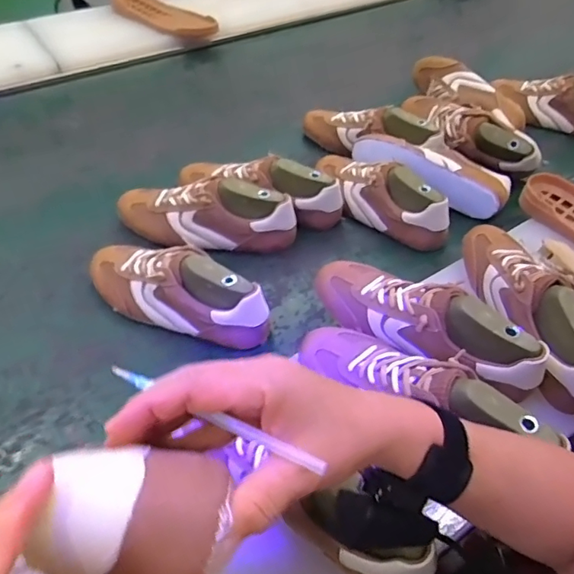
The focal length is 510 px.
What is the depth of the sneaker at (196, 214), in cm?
74.5
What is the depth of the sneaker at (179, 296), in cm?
63.5
